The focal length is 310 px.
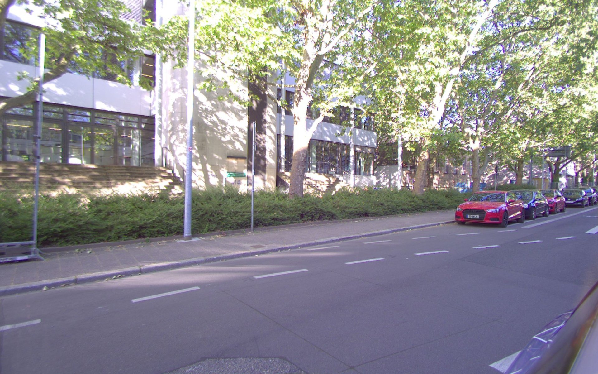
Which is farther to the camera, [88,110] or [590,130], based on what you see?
[590,130]

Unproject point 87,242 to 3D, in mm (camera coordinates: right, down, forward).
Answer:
(-4572, 1264, 6825)

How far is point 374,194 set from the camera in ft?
50.5

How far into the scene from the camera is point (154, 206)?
27.4 feet

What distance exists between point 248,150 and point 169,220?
427 inches

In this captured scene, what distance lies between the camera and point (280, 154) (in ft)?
70.5

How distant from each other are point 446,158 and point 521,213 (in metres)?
36.7

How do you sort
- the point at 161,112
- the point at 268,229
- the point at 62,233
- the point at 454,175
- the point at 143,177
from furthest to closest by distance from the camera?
the point at 454,175 → the point at 161,112 → the point at 143,177 → the point at 268,229 → the point at 62,233

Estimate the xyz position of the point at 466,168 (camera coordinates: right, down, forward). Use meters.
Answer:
(31.65, -2.64, 57.08)

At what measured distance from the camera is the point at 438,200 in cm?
1719

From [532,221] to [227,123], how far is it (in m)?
15.6

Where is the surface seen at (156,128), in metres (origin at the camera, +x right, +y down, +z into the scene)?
(-7.23, -2.74, 16.17)

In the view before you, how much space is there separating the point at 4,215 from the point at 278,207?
6921 mm

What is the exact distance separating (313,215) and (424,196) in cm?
809

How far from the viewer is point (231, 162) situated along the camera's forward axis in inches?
704

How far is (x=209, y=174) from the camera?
55.9 ft

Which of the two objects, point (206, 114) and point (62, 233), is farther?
point (206, 114)

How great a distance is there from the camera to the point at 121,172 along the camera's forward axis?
14.4 m

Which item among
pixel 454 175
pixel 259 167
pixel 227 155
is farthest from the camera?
pixel 454 175

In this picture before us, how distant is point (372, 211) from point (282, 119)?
34.7 ft

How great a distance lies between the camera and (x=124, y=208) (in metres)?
7.77

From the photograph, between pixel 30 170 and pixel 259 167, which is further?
pixel 259 167

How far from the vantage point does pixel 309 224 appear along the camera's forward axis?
35.4ft
